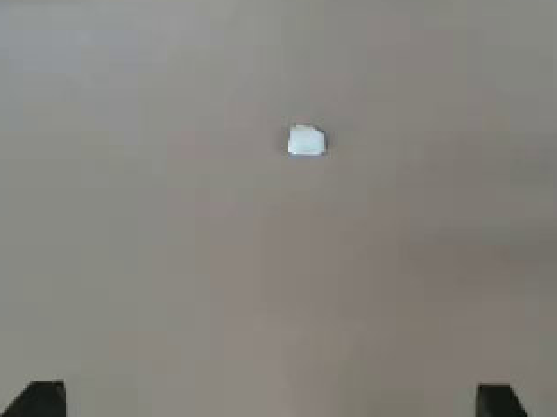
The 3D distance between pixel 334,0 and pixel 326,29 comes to 0.03 m.
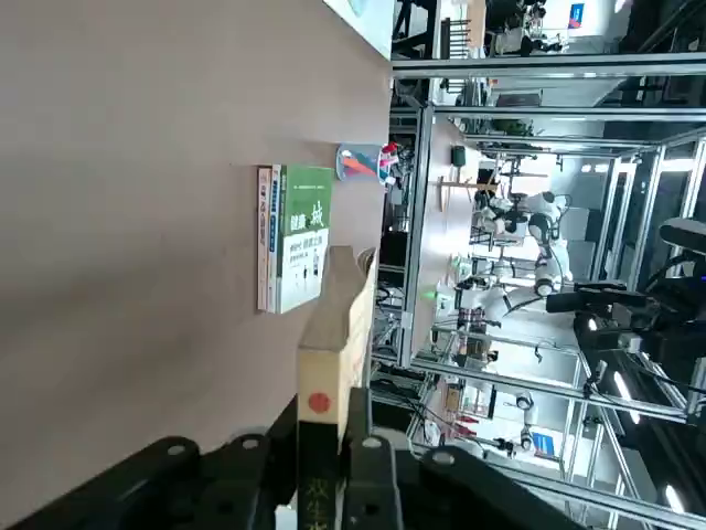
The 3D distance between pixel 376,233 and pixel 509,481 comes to 1.19 m.
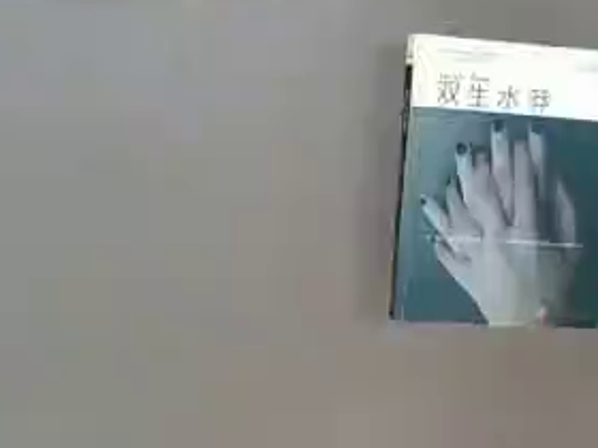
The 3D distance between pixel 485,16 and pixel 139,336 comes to 0.37 m.
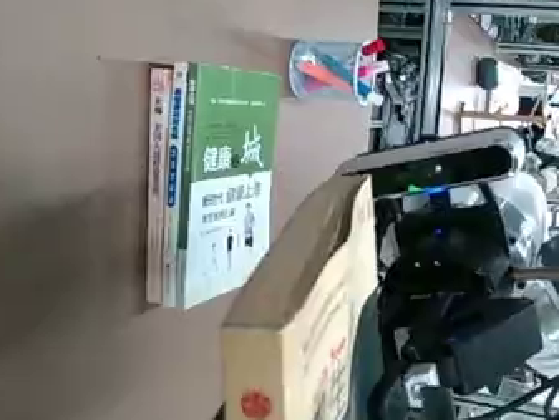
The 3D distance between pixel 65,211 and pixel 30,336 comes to 0.10 m.
